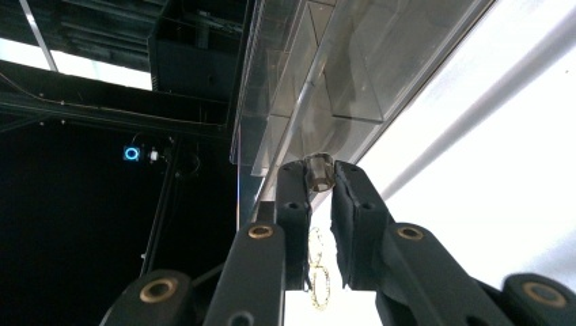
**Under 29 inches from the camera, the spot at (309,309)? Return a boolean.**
true

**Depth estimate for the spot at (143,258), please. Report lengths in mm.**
roughly 1235 millimeters

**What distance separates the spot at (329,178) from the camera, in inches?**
roughly 3.7 inches

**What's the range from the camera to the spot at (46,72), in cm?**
roughly 143.2 centimeters

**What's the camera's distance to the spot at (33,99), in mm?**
roughly 1437 millimeters

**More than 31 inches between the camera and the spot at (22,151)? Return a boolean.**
true

